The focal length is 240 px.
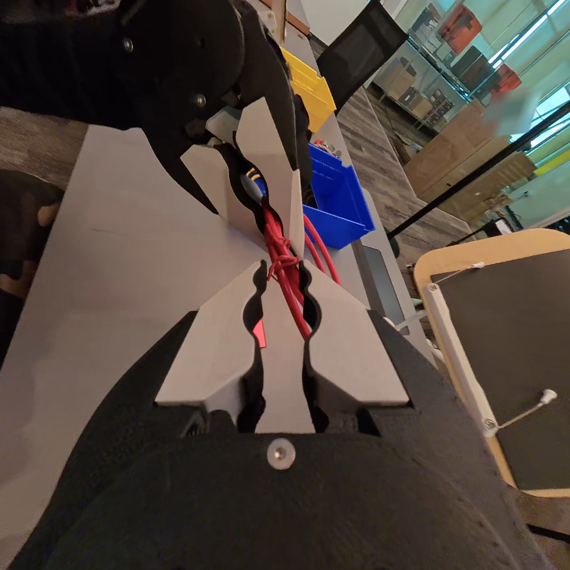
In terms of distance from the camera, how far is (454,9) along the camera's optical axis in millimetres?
3675

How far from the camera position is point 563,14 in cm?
372.2

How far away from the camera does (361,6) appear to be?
3773 millimetres

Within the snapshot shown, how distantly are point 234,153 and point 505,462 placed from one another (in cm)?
44.8

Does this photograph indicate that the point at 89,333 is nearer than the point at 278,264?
No

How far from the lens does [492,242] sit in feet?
1.335

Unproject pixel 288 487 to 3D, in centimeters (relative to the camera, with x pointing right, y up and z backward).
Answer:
(0.1, -3.7, -4.5)

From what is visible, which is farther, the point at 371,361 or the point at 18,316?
the point at 18,316

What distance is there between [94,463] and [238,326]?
0.158ft

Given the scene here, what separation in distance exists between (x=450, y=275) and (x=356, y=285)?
0.711 ft

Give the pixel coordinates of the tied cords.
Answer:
(284, 269)

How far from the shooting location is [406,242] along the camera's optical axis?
2.448 metres

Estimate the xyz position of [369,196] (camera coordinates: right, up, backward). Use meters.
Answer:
(0.295, 0.312, -0.851)

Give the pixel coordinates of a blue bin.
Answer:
(339, 210)

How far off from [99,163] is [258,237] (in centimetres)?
38.4

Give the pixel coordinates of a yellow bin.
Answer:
(311, 88)

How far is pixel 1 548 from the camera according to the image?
19.2cm

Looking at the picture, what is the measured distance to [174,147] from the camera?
0.494 ft

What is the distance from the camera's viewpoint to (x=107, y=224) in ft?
1.145

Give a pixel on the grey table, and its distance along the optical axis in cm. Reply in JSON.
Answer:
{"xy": [120, 247], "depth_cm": 34.4}

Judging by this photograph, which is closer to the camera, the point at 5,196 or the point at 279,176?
the point at 279,176
